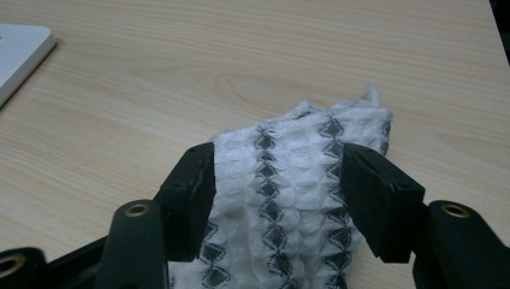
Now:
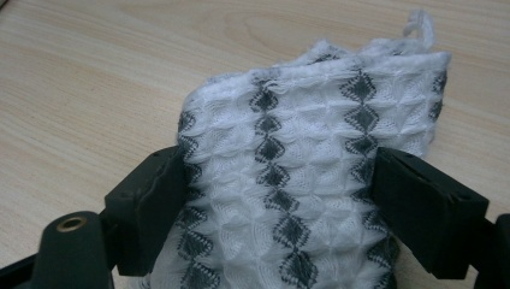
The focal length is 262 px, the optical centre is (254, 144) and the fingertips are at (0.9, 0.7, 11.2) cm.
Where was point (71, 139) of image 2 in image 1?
[93, 177]
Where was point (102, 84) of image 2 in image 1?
[117, 133]
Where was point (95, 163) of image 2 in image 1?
[113, 195]
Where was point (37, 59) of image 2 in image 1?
[64, 114]
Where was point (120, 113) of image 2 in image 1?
[132, 156]
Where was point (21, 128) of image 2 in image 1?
[52, 169]
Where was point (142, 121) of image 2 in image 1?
[149, 162]
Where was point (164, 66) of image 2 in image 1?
[166, 118]
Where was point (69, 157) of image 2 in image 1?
[91, 191]
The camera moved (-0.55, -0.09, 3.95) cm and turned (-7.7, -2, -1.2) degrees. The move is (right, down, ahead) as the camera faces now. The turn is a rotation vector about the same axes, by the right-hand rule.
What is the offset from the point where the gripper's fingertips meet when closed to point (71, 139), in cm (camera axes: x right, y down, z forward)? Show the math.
Match in image 1: (93, 177)
Lens distortion: small
With the camera's turn undone = (93, 177) rotated by (7.7, 2, 1.2) degrees = (106, 138)
Shift in x = 106 - 71 = 35 px
Pixels from centre = 106 - 254 = -148 px
Depth = (focal length * move right - pixels from centre * move ahead) / shift = (262 * (-0.55) - (-148) * 3.95) / 35 = (-144.1 - (-584.6)) / 35 = 440.5 / 35 = 12.6 cm
Right of the camera = (x - centre x) * depth / focal length = (71 - 254) * 12.6 / 262 = -8.8 cm
Down from the camera = (y - centre y) * depth / focal length = (139 - 144) * 12.6 / 262 = -0.2 cm
From the fingertips = (right, down, depth) - fingertips = (-8.8, -0.2, 12.6) - (0.9, 0.7, 11.2) = (-9.7, -0.9, 1.4) cm
Would closing now pinch that exact spot? no
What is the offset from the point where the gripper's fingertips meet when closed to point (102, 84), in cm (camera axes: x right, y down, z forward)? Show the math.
Match in image 1: (117, 133)
Lens distortion: small
With the camera's turn undone = (117, 133) rotated by (7.7, 2, 1.2) degrees = (127, 95)
Shift in x = 127 - 102 = 25 px
Pixels from centre = 127 - 254 = -127 px
Depth = (focal length * move right - pixels from centre * move ahead) / shift = (262 * (-0.55) - (-127) * 3.95) / 25 = (-144.1 - (-501.65)) / 25 = 357.55 / 25 = 14.3 cm
Right of the camera = (x - centre x) * depth / focal length = (102 - 254) * 14.3 / 262 = -8.3 cm
Down from the camera = (y - centre y) * depth / focal length = (84 - 144) * 14.3 / 262 = -3.3 cm
From the fingertips = (right, down, depth) - fingertips = (-8.3, -3.3, 14.3) - (0.9, 0.7, 11.2) = (-9.2, -4.0, 3.1) cm
Would closing now pinch that exact spot? no
